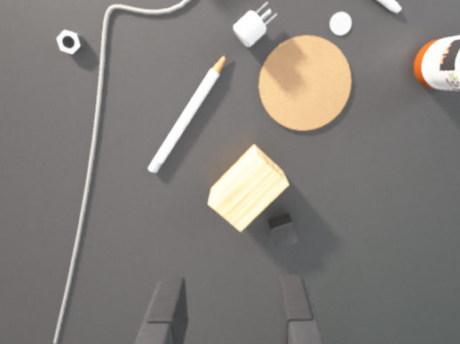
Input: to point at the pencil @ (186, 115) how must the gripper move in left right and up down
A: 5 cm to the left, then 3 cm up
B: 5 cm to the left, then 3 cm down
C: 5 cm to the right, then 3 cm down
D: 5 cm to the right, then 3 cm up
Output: A: 5 cm to the left, then 3 cm up
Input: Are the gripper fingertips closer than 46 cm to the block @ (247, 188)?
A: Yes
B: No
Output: A: Yes
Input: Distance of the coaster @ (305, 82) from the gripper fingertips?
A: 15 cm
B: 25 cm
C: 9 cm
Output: B: 25 cm
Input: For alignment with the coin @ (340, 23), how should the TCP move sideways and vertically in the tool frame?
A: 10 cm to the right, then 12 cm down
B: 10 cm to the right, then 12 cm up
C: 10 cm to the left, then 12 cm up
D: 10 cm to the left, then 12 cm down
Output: B: 10 cm to the right, then 12 cm up
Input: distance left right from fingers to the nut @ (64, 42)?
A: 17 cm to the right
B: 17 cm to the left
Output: B: 17 cm to the left
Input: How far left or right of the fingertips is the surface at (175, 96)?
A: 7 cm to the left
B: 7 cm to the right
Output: A: 7 cm to the left
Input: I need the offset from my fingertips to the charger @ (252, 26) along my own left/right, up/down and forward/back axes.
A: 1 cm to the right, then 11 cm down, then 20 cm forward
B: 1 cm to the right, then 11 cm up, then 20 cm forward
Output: B: 1 cm to the right, then 11 cm up, then 20 cm forward
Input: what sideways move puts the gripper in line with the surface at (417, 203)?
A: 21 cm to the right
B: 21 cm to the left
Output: A: 21 cm to the right
